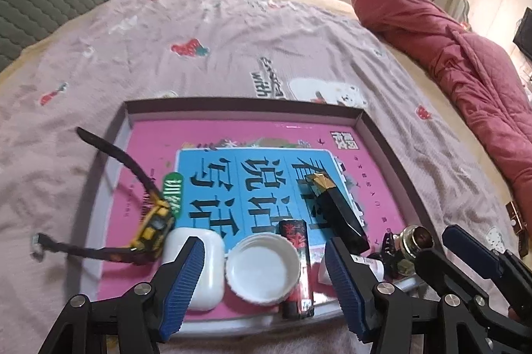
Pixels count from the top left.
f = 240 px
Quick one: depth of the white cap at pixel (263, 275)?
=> 5.9 in
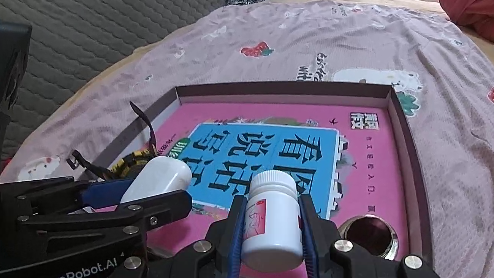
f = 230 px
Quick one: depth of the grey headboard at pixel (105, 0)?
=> 21.3 in
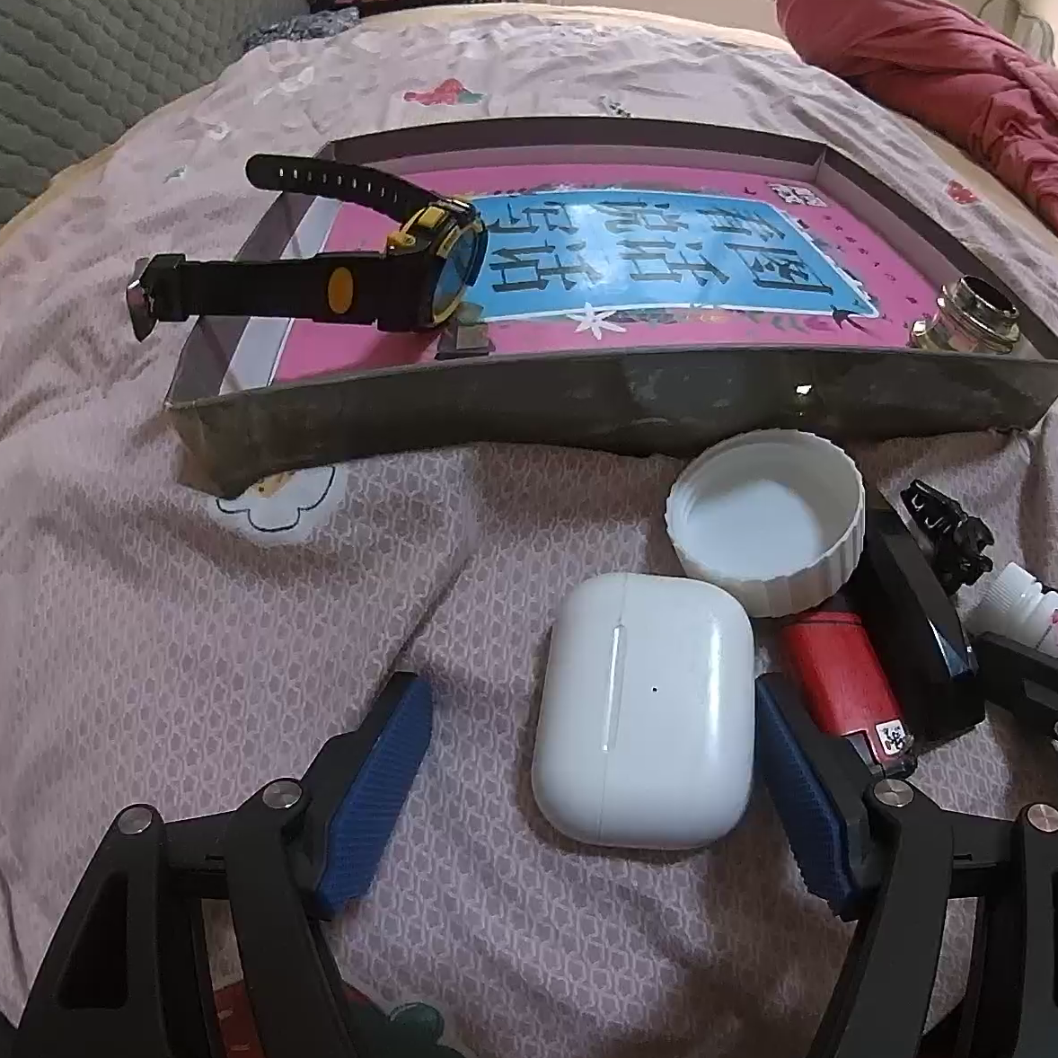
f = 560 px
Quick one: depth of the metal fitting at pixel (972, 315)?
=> 6.2 in
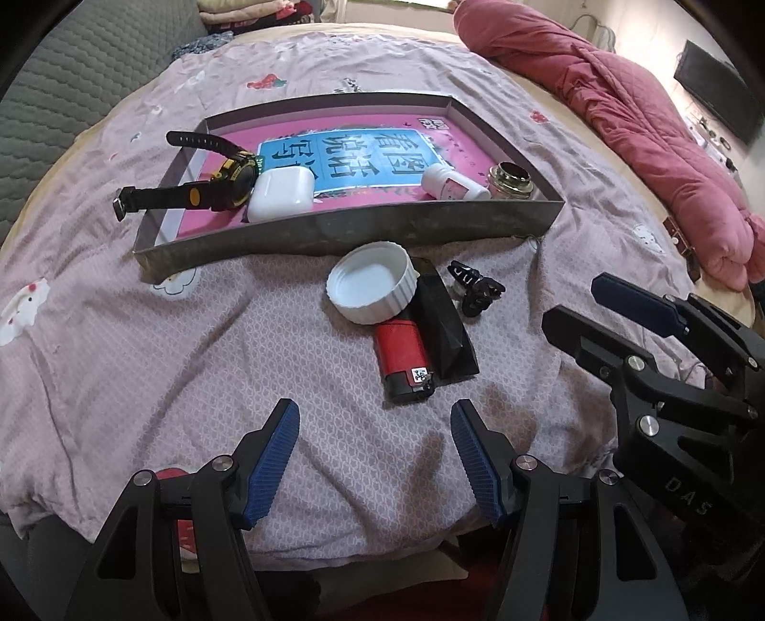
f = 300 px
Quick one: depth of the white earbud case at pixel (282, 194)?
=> 6.7 in
